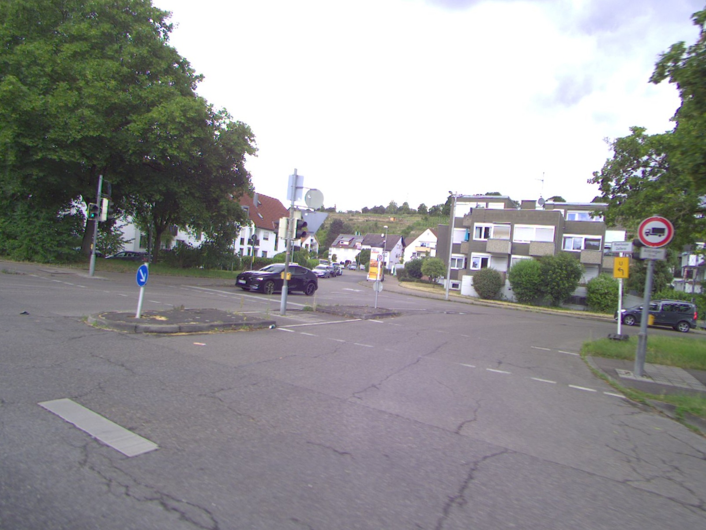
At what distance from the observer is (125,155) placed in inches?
729

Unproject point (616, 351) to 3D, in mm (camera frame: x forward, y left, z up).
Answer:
(10634, -6669, -2110)

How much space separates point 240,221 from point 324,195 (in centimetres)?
1608

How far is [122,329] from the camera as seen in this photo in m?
7.88

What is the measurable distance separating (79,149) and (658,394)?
764 inches

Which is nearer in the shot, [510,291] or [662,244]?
[662,244]

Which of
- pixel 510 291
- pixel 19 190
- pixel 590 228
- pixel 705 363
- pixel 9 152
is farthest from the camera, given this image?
pixel 590 228

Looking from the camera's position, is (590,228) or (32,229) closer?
(32,229)

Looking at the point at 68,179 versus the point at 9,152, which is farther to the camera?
the point at 68,179

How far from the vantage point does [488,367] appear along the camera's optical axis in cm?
800

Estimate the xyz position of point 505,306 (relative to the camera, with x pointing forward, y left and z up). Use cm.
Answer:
(3153, -1127, -295)

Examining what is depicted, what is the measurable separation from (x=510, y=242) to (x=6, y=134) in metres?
35.5

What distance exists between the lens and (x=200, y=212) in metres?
22.1

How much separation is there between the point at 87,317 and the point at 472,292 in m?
35.2

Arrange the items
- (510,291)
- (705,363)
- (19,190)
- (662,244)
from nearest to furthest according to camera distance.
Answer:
(662,244) → (705,363) → (19,190) → (510,291)

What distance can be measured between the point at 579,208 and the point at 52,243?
44.1 metres

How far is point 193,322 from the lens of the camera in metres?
8.86

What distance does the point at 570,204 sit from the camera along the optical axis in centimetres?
4443

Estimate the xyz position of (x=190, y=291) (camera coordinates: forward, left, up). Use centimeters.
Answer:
(1732, 630, -100)

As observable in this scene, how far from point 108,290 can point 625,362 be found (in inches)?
584

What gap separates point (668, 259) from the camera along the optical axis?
101 ft

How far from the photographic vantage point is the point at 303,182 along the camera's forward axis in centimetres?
1294

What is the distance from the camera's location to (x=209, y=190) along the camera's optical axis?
21941mm
